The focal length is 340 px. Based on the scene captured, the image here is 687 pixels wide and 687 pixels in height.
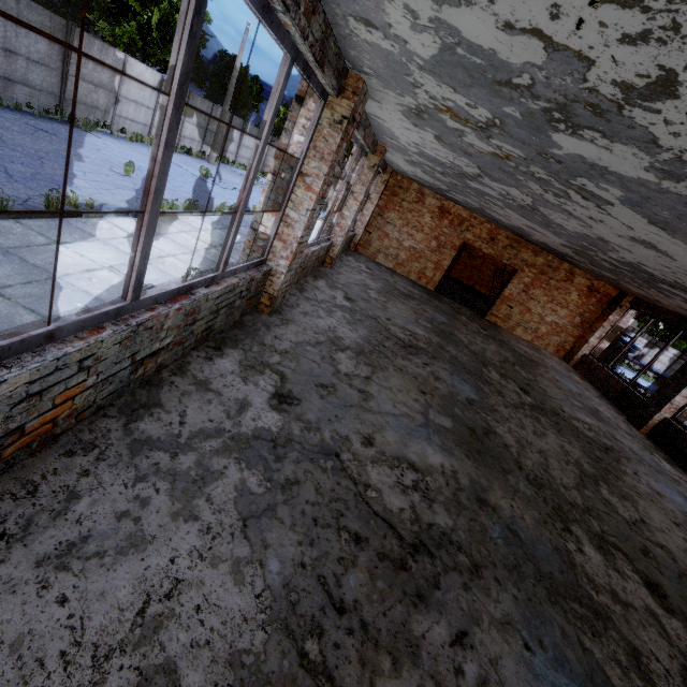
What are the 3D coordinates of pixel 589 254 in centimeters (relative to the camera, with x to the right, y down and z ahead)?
(582, -209, 812)

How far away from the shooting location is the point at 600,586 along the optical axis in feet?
11.1

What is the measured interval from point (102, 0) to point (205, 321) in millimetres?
26903

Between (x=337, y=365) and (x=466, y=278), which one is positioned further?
(x=466, y=278)

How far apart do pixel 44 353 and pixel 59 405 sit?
405mm

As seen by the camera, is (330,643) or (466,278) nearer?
(330,643)

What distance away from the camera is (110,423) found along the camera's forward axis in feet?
8.17

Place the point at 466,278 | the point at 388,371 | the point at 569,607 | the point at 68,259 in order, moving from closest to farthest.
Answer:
the point at 569,607, the point at 388,371, the point at 68,259, the point at 466,278

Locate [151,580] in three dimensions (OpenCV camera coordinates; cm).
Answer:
(-102, 126, 182)

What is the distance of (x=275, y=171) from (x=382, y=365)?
3.18 m

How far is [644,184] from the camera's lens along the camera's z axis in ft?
9.30

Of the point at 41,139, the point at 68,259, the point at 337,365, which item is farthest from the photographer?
the point at 41,139

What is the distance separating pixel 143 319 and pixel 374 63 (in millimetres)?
3194

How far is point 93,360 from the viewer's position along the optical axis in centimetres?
219

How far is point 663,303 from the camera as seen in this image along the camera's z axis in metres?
9.79

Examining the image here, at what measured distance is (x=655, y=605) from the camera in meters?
3.49

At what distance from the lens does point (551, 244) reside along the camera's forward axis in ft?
32.6

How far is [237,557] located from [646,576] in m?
4.60

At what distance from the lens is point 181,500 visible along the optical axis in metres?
2.25

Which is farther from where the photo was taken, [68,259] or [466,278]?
[466,278]

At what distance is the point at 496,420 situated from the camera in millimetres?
5695

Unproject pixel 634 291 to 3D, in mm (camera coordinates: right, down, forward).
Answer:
(9021, -1612, 10633)

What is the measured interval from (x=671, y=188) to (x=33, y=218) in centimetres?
992
